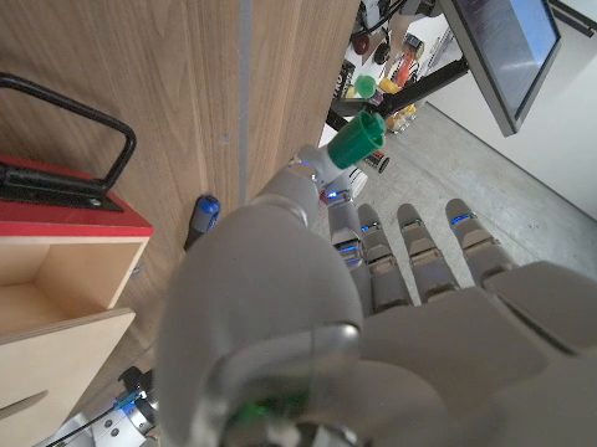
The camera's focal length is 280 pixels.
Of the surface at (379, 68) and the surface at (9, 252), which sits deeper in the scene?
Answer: the surface at (379, 68)
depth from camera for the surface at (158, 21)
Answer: Close to 265 millimetres.
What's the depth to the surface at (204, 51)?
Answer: Close to 315 millimetres.
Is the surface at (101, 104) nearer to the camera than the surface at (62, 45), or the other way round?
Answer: It's the surface at (62, 45).
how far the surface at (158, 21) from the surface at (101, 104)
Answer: roughly 84 millimetres
